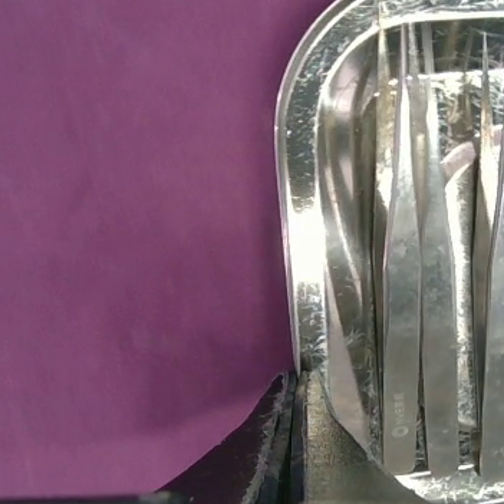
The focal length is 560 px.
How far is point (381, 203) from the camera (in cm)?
13.5
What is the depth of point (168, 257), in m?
0.137
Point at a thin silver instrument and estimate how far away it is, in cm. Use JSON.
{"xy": [402, 231], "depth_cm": 13.8}
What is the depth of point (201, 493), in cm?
7.4
